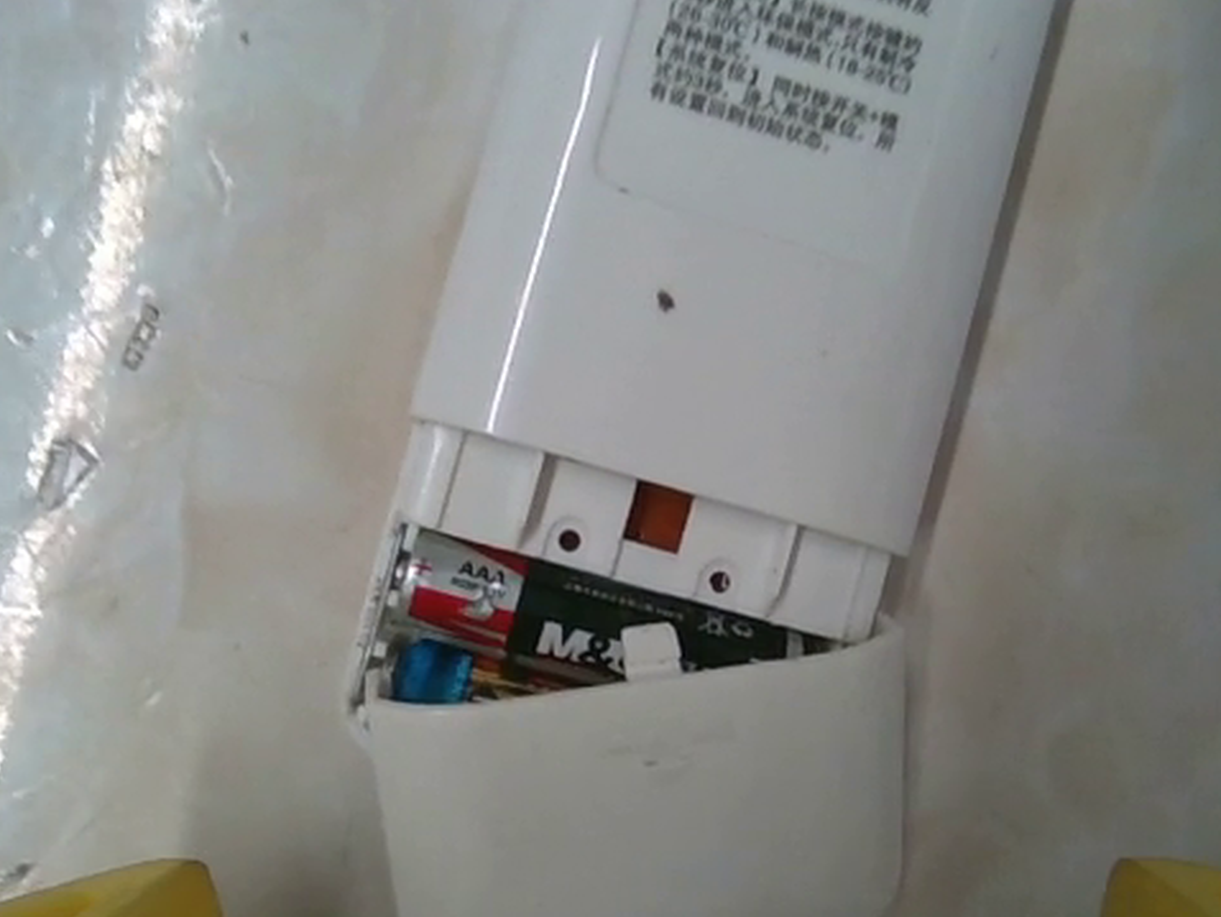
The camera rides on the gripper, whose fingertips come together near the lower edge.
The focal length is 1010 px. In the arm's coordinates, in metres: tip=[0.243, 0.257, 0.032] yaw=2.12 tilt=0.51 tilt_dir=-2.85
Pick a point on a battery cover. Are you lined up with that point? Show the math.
Battery cover: at (644, 805)
Where the gripper would land: (648, 880)
Offset right in the image ≈ 0.000 m
Offset up in the image ≈ 0.008 m
Image right, in the arm's axes = (cos(yaw), sin(yaw)) = (cos(2.12), sin(2.12)) = (-0.522, 0.853)
Image up, in the arm's axes = (-sin(yaw), cos(yaw)) = (-0.853, -0.522)
Move = offset right * image right + offset up * image up = 0.000 * (-0.522, 0.853) + 0.008 * (-0.853, -0.522) = (-0.007, -0.004) m
Target = tip + move = (0.243, 0.257) + (-0.007, -0.004) = (0.236, 0.253) m
Distance to move = sqrt((-0.007)^2 + (-0.004)^2) = 0.008 m
Lined up (within 0.02 m)? 0.008 < 0.02, so yes
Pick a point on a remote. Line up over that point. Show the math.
Remote: at (731, 192)
Where the gripper would land: (648, 880)
Offset right in the image ≈ 0.008 m
Offset up in the image ≈ 0.069 m
Image right, in the arm's axes = (cos(yaw), sin(yaw)) = (cos(2.12), sin(2.12)) = (-0.522, 0.853)
Image up, in the arm's axes = (-sin(yaw), cos(yaw)) = (-0.853, -0.522)
Move = offset right * image right + offset up * image up = 0.008 * (-0.522, 0.853) + 0.069 * (-0.853, -0.522) = (-0.063, -0.029) m
Target = tip + move = (0.243, 0.257) + (-0.063, -0.029) = (0.180, 0.228) m
Distance to move = sqrt((-0.063)^2 + (-0.029)^2) = 0.069 m
Lined up to begin with (within 0.02 m)? 0.069 >= 0.02, so no
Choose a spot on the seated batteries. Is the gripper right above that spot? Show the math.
Seated batteries: at (606, 606)
Where the gripper would land: (648, 880)
Offset right in the image ≈ -0.004 m
Offset up in the image ≈ 0.028 m
Image right, in the arm's axes = (cos(yaw), sin(yaw)) = (cos(2.12), sin(2.12)) = (-0.522, 0.853)
Image up, in the arm's axes = (-sin(yaw), cos(yaw)) = (-0.853, -0.522)
Move = offset right * image right + offset up * image up = -0.004 * (-0.522, 0.853) + 0.028 * (-0.853, -0.522) = (-0.022, -0.018) m
Target = tip + move = (0.243, 0.257) + (-0.022, -0.018) = (0.221, 0.239) m
Distance to move = sqrt((-0.022)^2 + (-0.018)^2) = 0.028 m
Lined up (within 0.02 m)? 0.028 >= 0.02, so no
